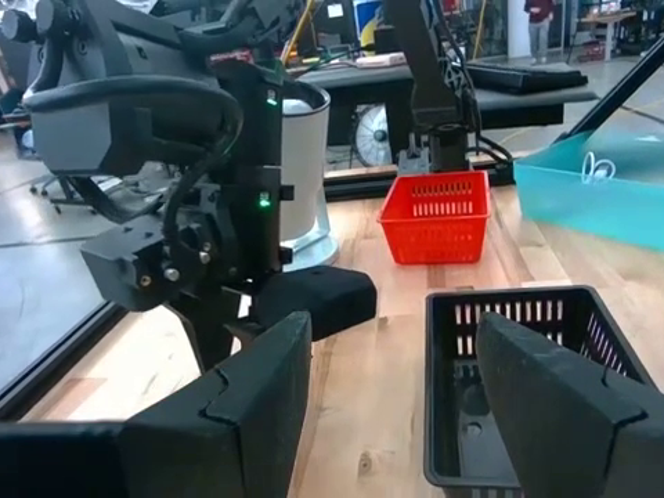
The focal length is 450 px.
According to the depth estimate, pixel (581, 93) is 35.5 in from the camera.
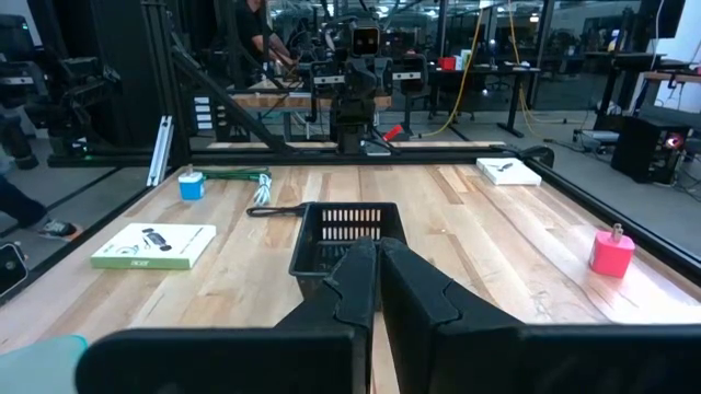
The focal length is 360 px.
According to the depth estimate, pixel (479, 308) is 2.5 in from the camera.
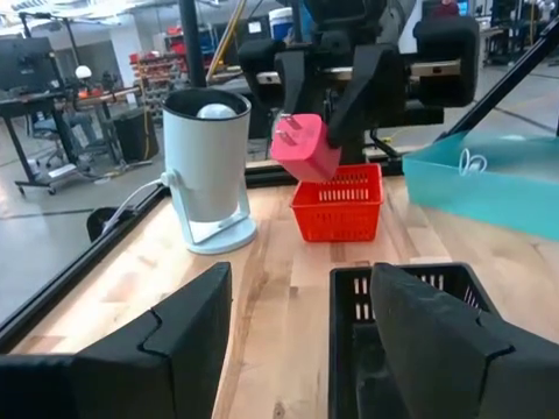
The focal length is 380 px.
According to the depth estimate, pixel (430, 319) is 3.0 in from the camera.
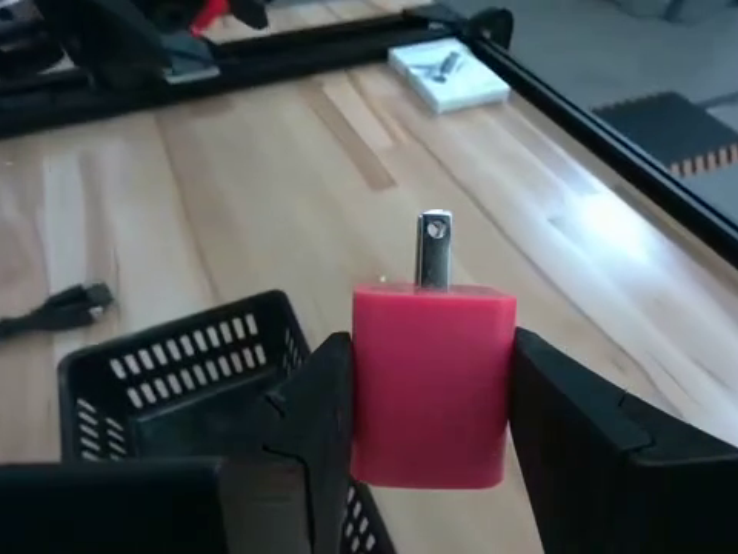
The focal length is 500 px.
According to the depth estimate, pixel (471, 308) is 3.7 in from the camera.
